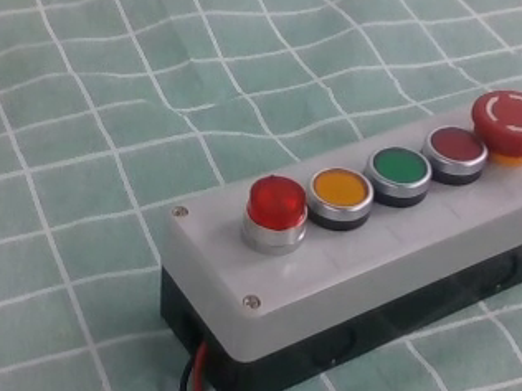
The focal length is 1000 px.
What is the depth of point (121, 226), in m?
0.51
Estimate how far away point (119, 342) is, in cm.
45.6
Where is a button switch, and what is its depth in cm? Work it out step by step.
Pixel: (456, 154)
Opposite edges: (425, 155), (486, 155)
Size in pixels = 486 - 425 = 61 px
Real size: about 2.8 cm
Depth = focal length * real size / size in pixels = 1000 * 2.8 / 61 = 45.9 cm
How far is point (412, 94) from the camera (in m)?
0.60
